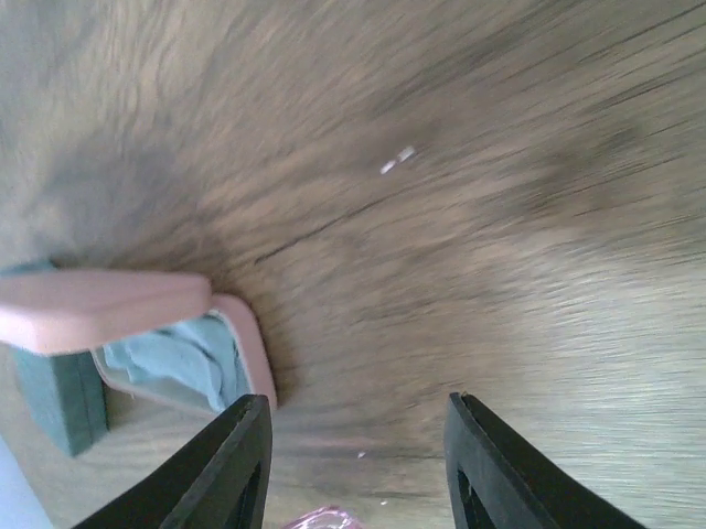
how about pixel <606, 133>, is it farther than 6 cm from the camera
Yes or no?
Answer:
Yes
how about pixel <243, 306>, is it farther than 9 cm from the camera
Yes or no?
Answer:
Yes
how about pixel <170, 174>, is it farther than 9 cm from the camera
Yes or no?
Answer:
Yes
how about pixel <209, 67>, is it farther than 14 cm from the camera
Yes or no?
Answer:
Yes
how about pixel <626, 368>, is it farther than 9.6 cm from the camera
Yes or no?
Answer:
Yes
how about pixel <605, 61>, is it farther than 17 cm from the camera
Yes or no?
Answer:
No
